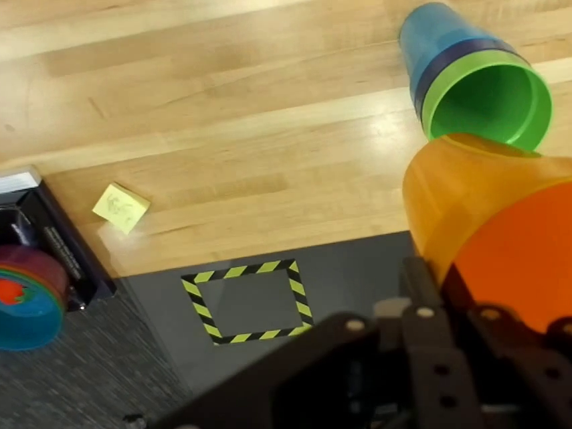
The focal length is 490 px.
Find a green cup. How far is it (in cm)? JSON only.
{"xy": [502, 101], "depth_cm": 38.6}
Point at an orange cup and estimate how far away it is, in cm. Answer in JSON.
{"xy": [570, 239], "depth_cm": 21.7}
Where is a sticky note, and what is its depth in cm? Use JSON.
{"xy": [121, 206], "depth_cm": 59.4}
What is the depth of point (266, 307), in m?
2.05
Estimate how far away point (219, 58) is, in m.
0.51
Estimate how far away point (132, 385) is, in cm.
222.5
